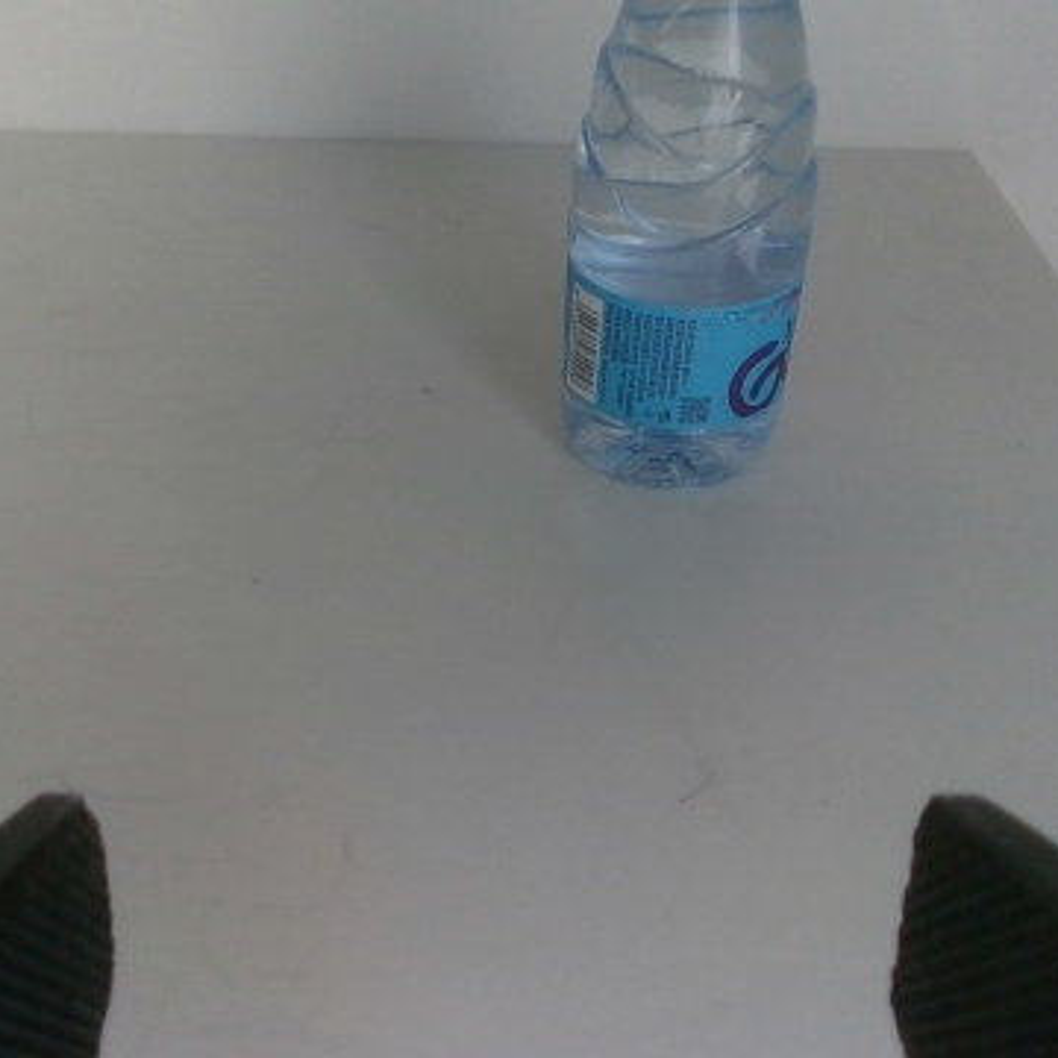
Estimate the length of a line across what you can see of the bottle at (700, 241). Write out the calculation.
Physical size ≈ 6.2 cm
Edges: (572, 228), (806, 252)
Size in the image = √((806 − 572)² + (252 − 228)²) = 235 px
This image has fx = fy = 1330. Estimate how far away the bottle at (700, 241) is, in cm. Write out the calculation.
Distance = focal length × physical size / size in the image = 1330 × 6.2 / 235 = 35.1 cm
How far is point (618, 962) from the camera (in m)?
0.267
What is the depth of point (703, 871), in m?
0.285
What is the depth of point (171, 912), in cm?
27.7
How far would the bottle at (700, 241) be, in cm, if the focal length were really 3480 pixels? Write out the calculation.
Distance = focal length × physical size / size in the image = 3480 × 6.2 / 235 = 91.8 cm
